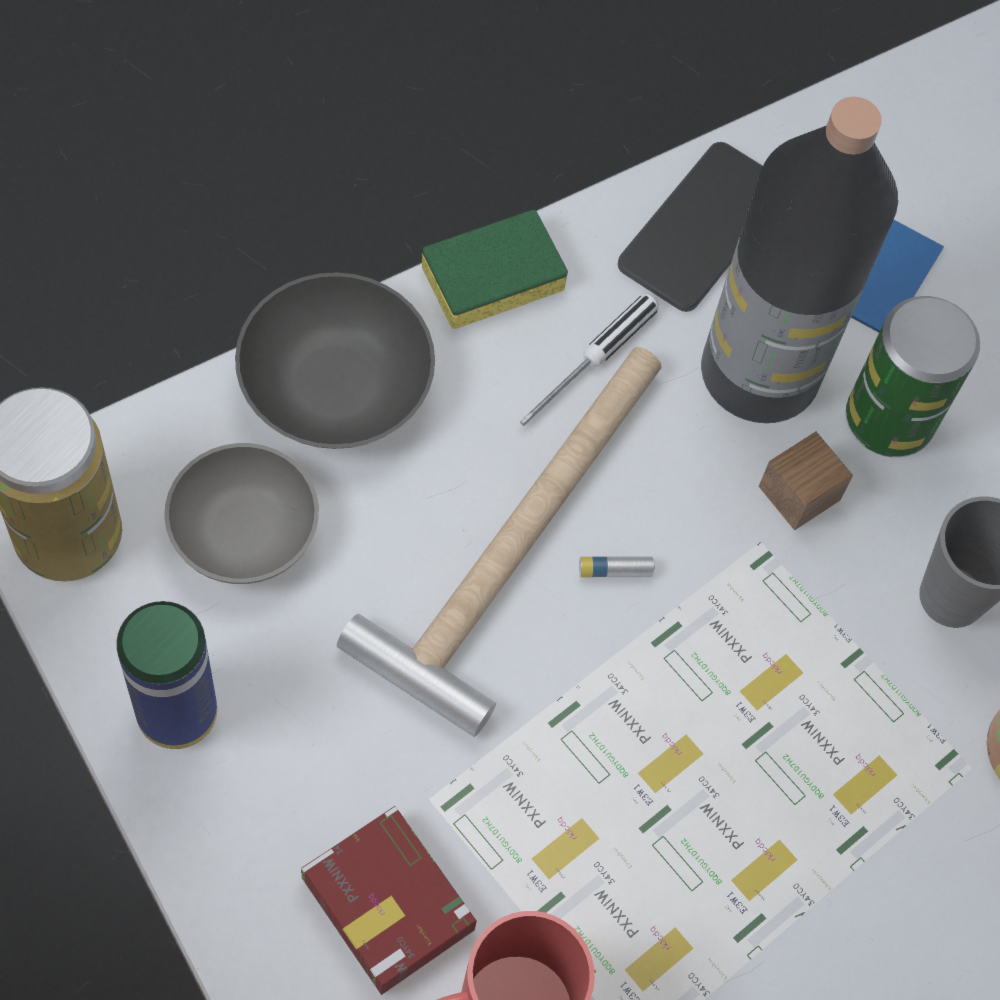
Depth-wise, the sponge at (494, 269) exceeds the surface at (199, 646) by twenty-five centimetres.
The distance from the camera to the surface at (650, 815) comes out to one hundred thirty-five centimetres.
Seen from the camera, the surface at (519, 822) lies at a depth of one hundred thirty-five centimetres.
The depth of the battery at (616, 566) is one hundred forty-one centimetres.
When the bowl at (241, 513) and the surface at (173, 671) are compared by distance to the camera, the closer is the surface at (173, 671).
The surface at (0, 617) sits two hundred six centimetres from the camera.
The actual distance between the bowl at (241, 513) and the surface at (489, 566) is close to eighteen centimetres.
